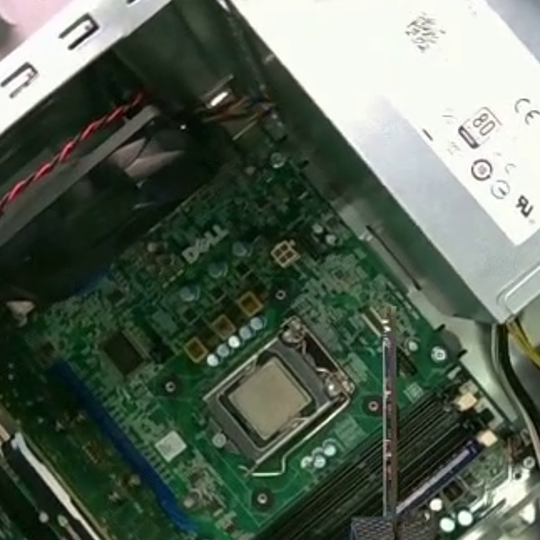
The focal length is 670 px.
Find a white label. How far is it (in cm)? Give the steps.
Position in the image: (462, 77)
Endpoints: (427, 142), (530, 53)
Span in the image = sqrt((530 - 427)^2 + (142 - 53)^2) = 136 px
Actual span: about 4.2 cm
Distance = focal length * actual span / span in the image = 670 * 4.2 / 136 = 20.7 cm
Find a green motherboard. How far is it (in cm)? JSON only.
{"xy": [186, 397], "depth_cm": 34.6}
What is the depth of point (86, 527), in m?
0.274
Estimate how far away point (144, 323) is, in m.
0.346
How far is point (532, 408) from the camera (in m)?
0.341
